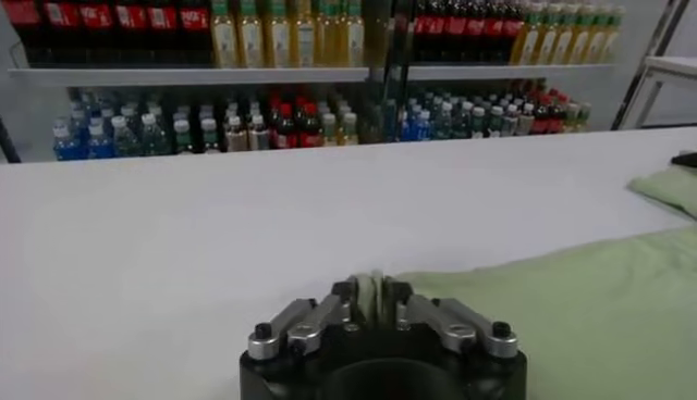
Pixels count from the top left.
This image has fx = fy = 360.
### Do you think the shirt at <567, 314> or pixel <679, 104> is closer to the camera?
The shirt at <567, 314>.

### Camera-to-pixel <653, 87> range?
1207 mm.

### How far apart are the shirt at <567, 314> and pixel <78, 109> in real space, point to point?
1263 mm.

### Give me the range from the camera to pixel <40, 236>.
257 mm.

